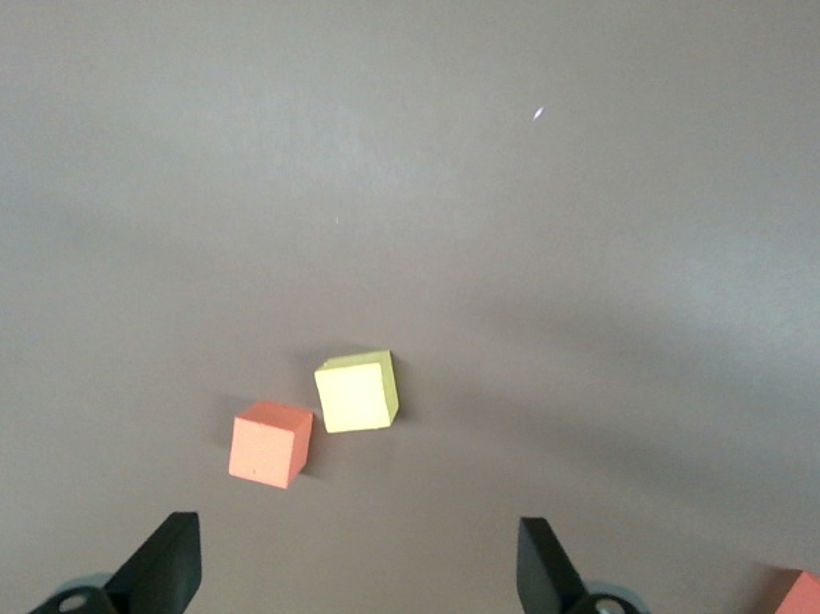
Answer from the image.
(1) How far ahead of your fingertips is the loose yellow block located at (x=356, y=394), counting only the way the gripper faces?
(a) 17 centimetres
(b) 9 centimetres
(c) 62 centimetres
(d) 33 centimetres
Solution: d
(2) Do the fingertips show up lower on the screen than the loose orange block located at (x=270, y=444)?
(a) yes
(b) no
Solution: a
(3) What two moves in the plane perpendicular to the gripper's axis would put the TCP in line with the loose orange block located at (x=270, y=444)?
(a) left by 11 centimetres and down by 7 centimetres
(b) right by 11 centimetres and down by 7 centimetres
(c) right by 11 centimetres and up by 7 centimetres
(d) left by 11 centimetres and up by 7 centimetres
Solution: a
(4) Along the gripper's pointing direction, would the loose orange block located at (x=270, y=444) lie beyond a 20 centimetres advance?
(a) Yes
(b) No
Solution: a
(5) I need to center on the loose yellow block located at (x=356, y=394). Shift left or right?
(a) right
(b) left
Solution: b
